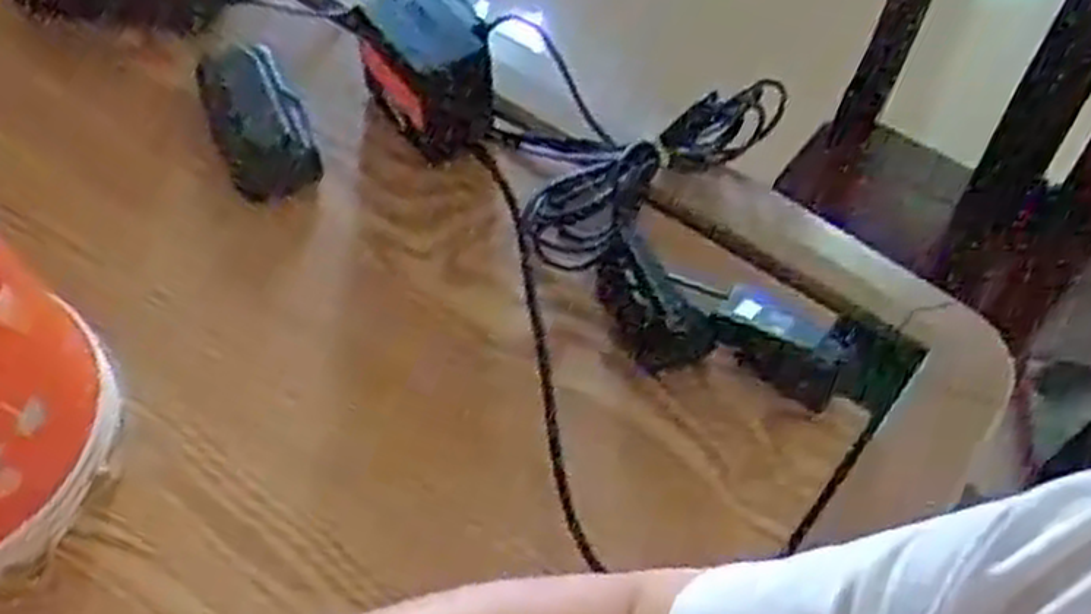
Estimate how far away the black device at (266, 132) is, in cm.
68.5
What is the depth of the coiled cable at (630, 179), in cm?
67.0
